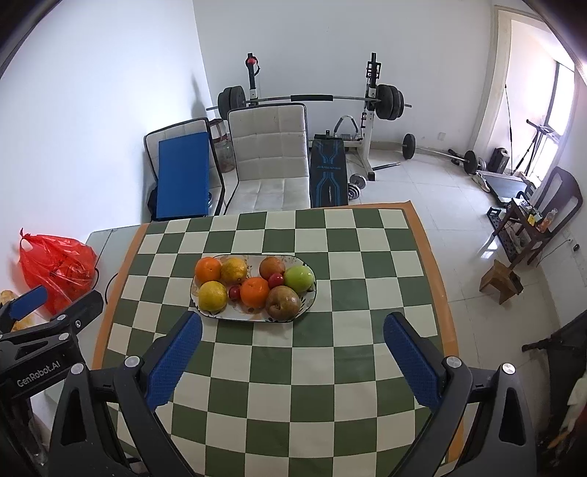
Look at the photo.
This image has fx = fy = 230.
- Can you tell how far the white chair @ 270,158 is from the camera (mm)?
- roughly 1117 mm
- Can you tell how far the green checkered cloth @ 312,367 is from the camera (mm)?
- roughly 379 mm
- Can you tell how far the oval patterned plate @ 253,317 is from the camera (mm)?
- roughly 425 mm
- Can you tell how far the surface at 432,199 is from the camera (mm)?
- roughly 1677 mm
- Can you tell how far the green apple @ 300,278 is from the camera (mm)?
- roughly 435 mm
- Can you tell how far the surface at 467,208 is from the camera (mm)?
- roughly 1610 mm
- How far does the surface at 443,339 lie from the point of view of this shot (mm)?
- roughly 376 mm
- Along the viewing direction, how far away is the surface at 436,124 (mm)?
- roughly 1808 mm
